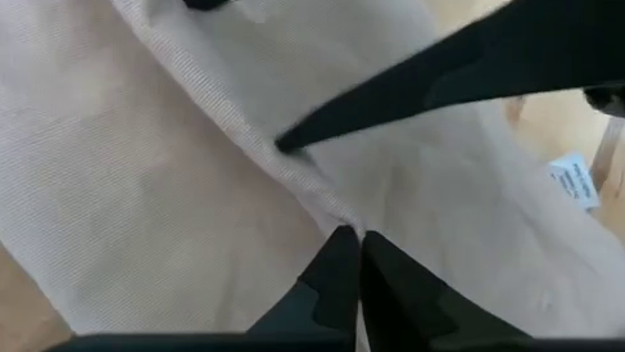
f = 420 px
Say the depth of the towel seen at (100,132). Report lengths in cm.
~10.7 centimeters
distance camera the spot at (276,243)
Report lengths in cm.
~12.0 centimeters
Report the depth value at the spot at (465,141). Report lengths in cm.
~15.4 centimeters
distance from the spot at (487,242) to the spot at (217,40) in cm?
~11.6 centimeters
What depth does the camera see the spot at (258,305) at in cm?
~11.6 centimeters
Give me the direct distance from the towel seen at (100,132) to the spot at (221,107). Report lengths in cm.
~3.2 centimeters
